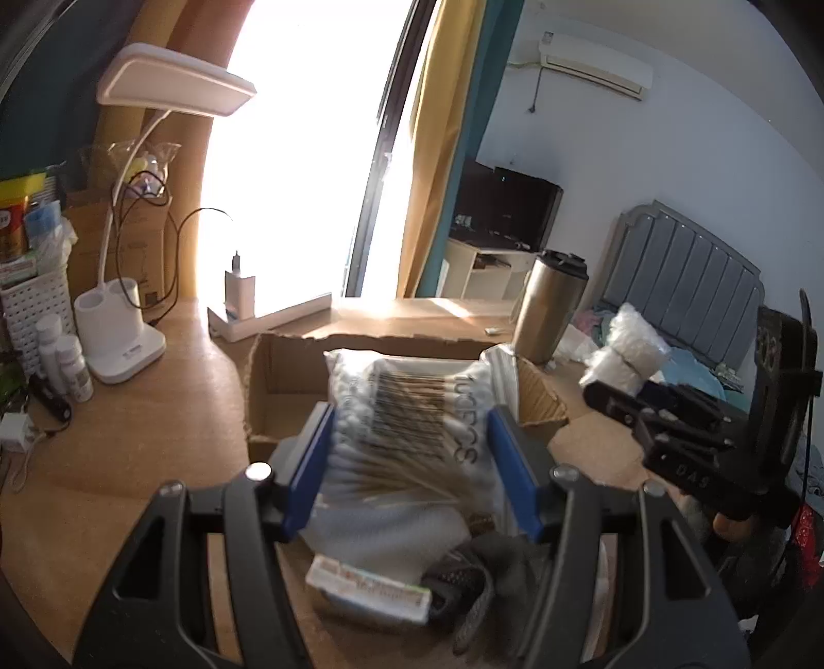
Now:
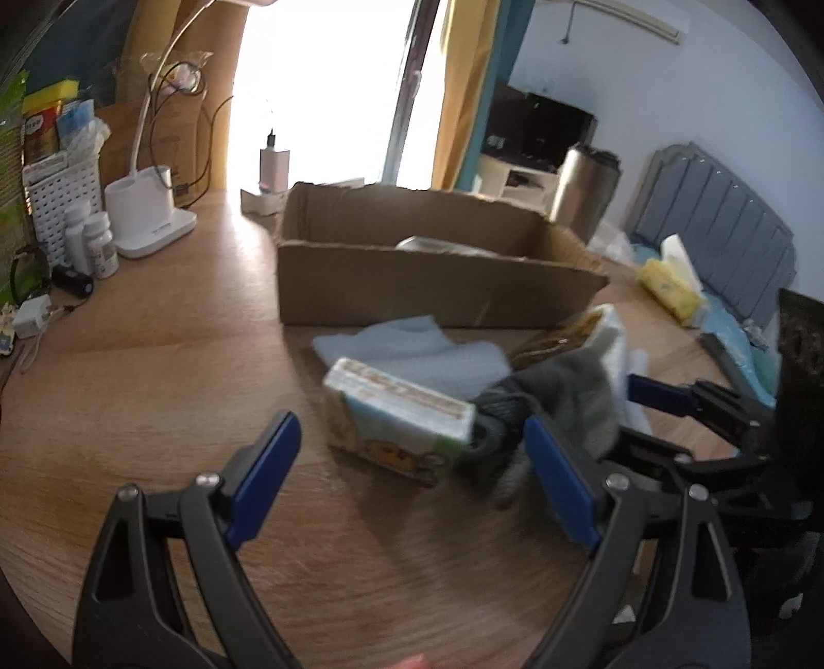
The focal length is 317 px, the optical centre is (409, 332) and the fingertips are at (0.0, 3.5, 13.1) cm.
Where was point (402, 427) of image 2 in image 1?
[373, 613]
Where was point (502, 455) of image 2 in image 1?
[460, 612]
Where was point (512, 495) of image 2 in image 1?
[464, 647]
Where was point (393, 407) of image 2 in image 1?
[365, 599]
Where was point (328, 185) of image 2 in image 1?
[292, 337]
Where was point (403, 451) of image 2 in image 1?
[375, 622]
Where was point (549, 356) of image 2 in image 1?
[503, 523]
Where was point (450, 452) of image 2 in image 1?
[413, 625]
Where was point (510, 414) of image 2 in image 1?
[466, 581]
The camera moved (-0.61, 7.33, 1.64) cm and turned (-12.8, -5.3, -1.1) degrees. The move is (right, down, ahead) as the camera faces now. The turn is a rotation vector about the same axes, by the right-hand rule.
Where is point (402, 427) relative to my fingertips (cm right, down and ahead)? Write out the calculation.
Same point in image 1: (373, 613)
Lens distortion: too large to triangulate
Estimated depth ~ 12.2 cm
Right of the camera = (x - centre x) * depth / focal length = (402 - 409) * 12.2 / 317 = -0.3 cm
Down from the camera = (y - centre y) * depth / focal length = (427 - 332) * 12.2 / 317 = 3.7 cm
Offset = (right, down, depth) - fingertips = (-0.3, 3.7, 12.2) - (0.0, 3.5, 13.1) = (-0.3, 0.2, -0.9) cm
Between the fingers? yes
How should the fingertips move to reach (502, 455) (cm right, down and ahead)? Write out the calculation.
Same point in image 1: (460, 612)
Lens distortion: too large to triangulate
Estimated depth ~ 14.6 cm
Right of the camera ~ 4.7 cm
Down from the camera ~ 6.2 cm
Offset = (right, down, depth) - fingertips = (4.7, 6.2, 14.6) - (0.0, 3.5, 13.1) = (4.7, 2.7, 1.5) cm
Between the fingers? no
